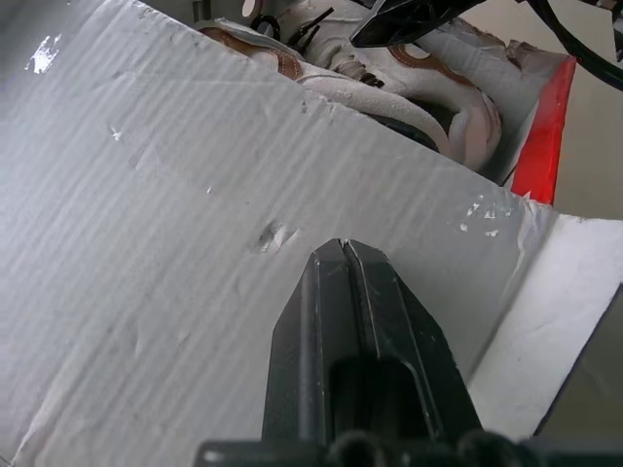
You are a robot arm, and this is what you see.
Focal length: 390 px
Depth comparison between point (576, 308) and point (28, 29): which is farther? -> point (28, 29)
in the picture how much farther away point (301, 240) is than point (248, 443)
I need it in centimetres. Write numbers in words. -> five centimetres
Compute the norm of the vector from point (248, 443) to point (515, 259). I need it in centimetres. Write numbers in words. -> nine centimetres
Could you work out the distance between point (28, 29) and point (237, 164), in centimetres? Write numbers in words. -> nine centimetres
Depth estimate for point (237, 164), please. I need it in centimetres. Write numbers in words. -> twelve centimetres
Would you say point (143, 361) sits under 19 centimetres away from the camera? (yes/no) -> yes
